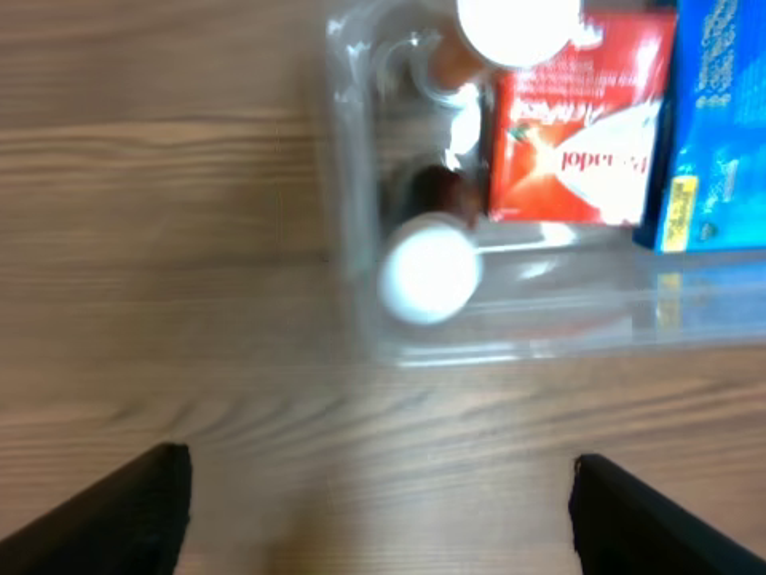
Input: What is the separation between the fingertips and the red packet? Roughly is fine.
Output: About 19 cm straight-line.
